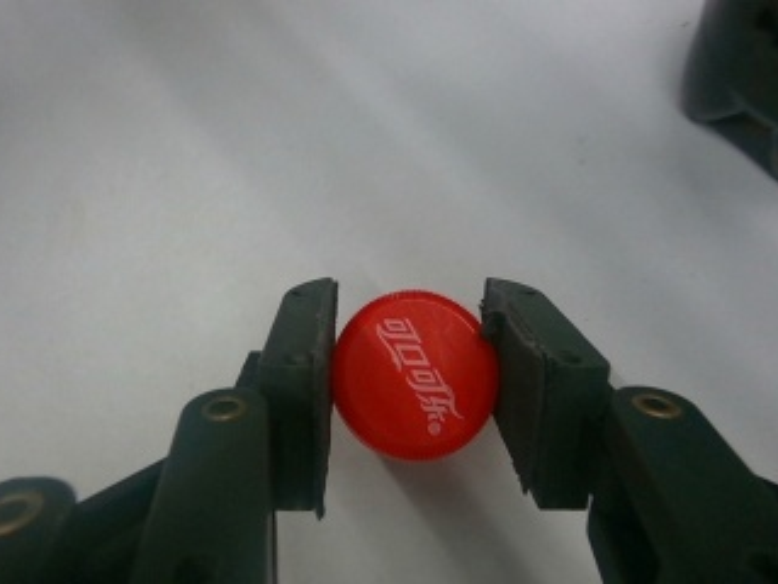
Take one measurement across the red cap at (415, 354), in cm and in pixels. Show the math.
Physical size ≈ 2.7 cm
Edge pixels: (415, 290), (415, 461)
Size in pixels = 461 - 290 = 171 px
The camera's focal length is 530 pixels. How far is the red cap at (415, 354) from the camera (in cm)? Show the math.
Distance = focal length · physical size / size in pixels = 530 · 2.7 / 171 = 8.4 cm
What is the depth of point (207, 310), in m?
0.13
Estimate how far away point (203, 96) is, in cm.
15.0
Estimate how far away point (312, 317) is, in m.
0.09
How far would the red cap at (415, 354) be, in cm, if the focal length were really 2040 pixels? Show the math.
Distance = focal length · physical size / size in pixels = 2040 · 2.7 / 171 = 32.2 cm
